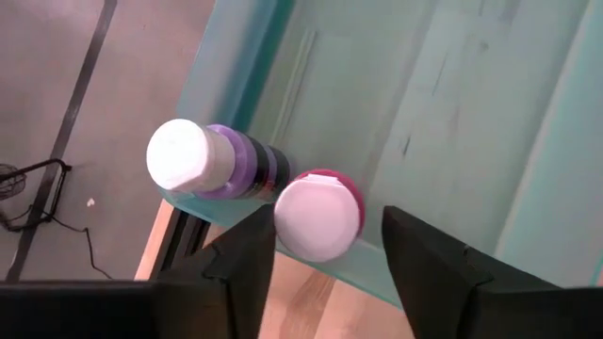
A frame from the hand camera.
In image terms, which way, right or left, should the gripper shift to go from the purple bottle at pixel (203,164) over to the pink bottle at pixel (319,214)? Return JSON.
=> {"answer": "right"}
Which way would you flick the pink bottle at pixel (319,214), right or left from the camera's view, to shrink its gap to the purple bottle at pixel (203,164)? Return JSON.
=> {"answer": "left"}
